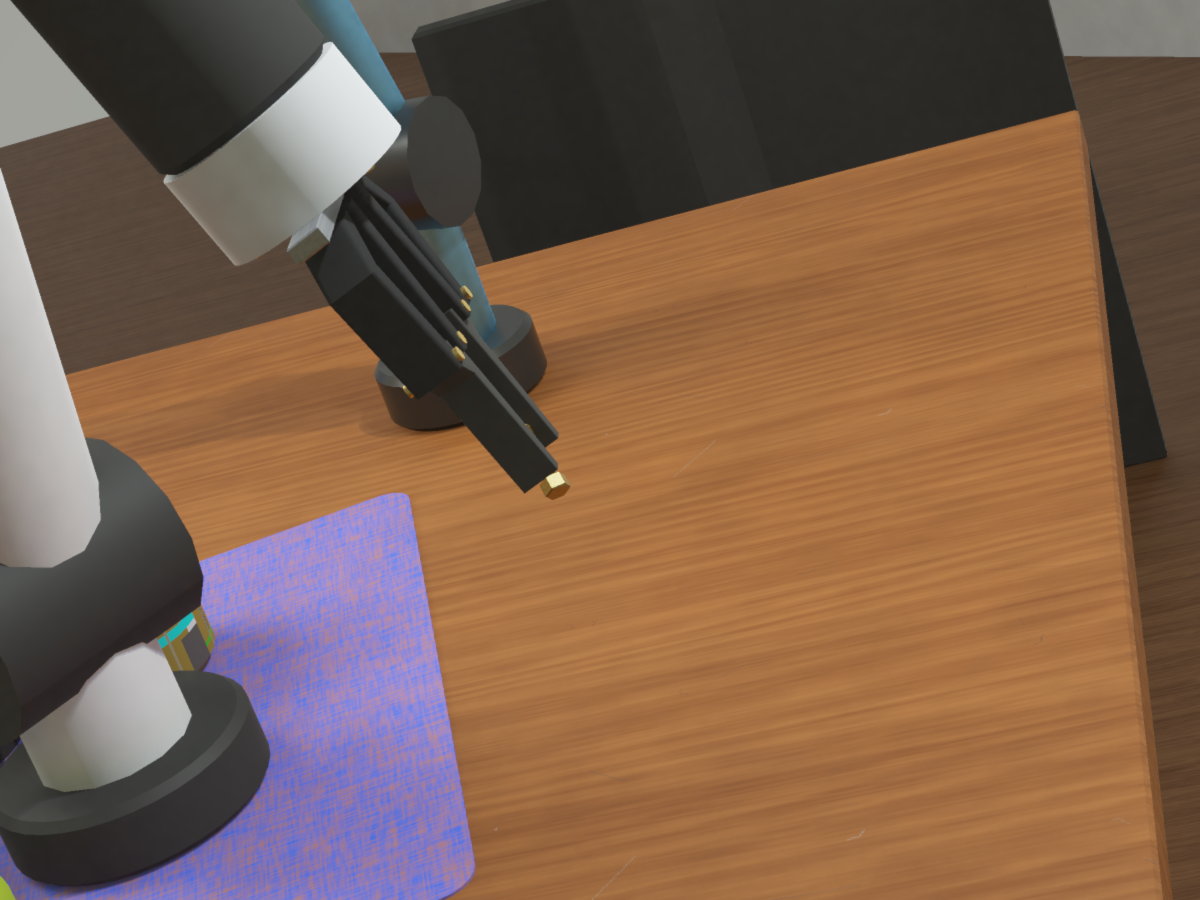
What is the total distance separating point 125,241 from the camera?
488.3 cm

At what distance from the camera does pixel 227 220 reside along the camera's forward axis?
77.6 cm

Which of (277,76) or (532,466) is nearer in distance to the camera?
(277,76)

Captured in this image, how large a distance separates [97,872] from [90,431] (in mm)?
580

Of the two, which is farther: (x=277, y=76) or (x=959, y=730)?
(x=959, y=730)

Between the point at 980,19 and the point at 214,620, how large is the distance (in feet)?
4.924

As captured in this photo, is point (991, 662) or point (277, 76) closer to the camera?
point (277, 76)

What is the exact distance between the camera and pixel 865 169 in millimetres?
1634

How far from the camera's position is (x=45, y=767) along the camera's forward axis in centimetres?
114.6

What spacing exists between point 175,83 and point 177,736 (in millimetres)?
467

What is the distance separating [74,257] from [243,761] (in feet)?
12.690

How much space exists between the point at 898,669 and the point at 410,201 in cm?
46.1

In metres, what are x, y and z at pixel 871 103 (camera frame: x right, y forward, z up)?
(0.279, 2.679, 0.356)

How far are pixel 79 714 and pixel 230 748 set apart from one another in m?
0.067

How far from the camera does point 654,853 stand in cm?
101.9

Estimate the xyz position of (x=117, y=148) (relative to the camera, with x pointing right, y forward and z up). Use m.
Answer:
(-1.024, 5.537, 0.640)

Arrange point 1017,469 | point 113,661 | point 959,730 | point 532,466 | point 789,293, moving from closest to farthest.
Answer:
point 532,466
point 959,730
point 113,661
point 1017,469
point 789,293

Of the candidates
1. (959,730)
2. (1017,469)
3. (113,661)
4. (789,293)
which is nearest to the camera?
(959,730)

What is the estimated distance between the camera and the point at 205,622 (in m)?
1.298

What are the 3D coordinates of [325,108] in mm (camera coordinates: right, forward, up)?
(-81, 769, 101)

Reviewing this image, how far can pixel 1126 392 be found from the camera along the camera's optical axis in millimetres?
2788

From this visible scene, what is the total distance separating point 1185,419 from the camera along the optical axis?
2885 millimetres

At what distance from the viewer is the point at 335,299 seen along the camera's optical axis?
2.524 feet
